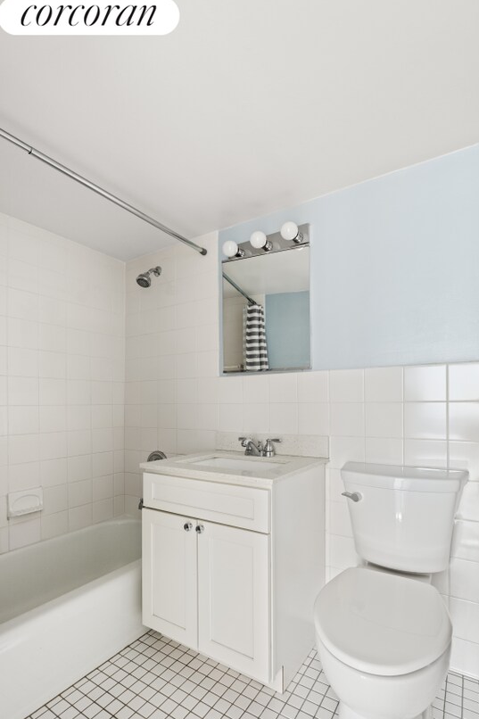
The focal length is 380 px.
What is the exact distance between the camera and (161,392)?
8.23 feet

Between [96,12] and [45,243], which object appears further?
[45,243]

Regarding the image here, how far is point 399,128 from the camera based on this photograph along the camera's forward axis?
1475 millimetres

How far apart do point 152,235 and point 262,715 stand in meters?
2.39

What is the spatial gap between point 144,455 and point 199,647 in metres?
1.30

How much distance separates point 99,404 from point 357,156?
206cm

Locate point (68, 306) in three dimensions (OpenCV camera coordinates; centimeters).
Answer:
(-107, -32, 241)

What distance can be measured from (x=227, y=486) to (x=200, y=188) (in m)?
1.39

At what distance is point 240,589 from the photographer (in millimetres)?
1371

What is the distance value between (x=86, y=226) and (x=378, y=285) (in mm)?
1663

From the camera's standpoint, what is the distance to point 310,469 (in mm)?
1632

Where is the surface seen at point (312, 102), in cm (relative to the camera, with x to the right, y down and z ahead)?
(25, -88, 136)

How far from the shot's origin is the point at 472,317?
1503 millimetres

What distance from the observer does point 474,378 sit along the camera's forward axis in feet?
4.78

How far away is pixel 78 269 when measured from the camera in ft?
8.19

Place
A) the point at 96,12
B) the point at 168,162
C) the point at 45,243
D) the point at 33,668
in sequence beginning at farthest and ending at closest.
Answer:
the point at 45,243 → the point at 168,162 → the point at 33,668 → the point at 96,12

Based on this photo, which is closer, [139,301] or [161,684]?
[161,684]

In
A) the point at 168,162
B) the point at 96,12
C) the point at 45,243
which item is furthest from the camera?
the point at 45,243

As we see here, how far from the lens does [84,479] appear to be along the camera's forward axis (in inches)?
94.7

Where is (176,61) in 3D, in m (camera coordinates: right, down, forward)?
(-0.19, -0.89, 1.20)

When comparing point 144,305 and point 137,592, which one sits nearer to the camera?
point 137,592

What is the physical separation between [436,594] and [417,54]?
167cm

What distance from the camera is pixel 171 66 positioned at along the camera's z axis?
1215mm
